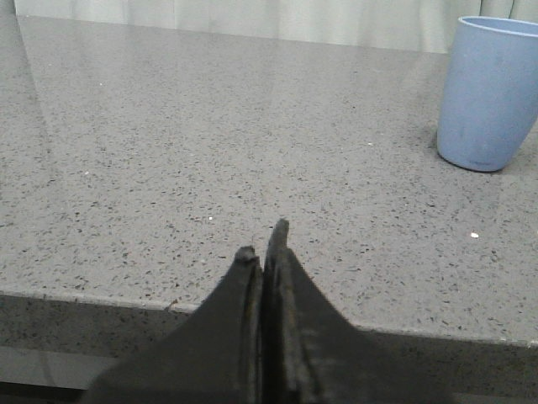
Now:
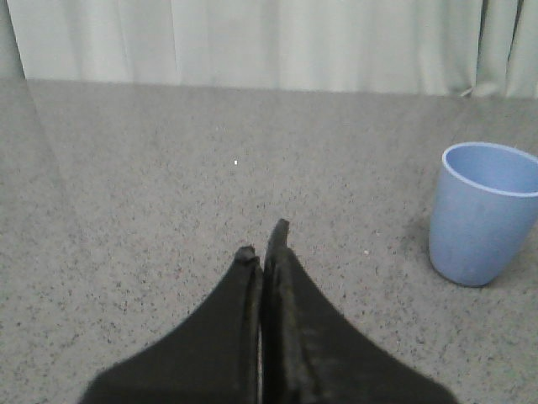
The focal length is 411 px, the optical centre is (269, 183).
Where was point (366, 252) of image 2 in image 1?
[370, 144]
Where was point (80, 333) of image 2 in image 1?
[52, 179]
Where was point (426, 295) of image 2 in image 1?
[435, 175]
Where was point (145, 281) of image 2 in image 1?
[129, 149]
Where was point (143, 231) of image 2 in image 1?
[130, 116]
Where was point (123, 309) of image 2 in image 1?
[103, 165]
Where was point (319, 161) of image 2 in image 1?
[319, 84]
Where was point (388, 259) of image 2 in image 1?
[393, 150]
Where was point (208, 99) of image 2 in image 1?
[205, 40]
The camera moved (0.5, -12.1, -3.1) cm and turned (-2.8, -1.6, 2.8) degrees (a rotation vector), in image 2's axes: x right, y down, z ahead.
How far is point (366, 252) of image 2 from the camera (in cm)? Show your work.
Match in image 1: (370, 144)
Lens distortion: small
Corrected for the turn = (370, 144) rotated by (2.8, 1.6, -2.8) degrees = (380, 118)
Disparity in y = 118 - 252 = -134 px
Pixels from centre = 118 - 183 = -65 px
Depth = (focal length × move down - pixels from centre × move ahead) / disparity = (411 × (-12.1) - (-65) × (-3.1)) / (-134) = (-4973.1 - 201.5) / (-134) = -5174.6 / (-134) = 38.6 cm
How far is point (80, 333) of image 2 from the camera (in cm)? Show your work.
Match in image 1: (52, 179)
Lens distortion: small
Corrected for the turn = (52, 179) rotated by (2.8, 1.6, -2.8) degrees = (66, 169)
Disparity in y = 169 - 333 = -164 px
Pixels from centre = 169 - 183 = -14 px
Depth = (focal length × move down - pixels from centre × move ahead) / disparity = (411 × (-12.1) - (-14) × (-3.1)) / (-164) = (-4973.1 - 43.4) / (-164) = -5016.5 / (-164) = 30.6 cm
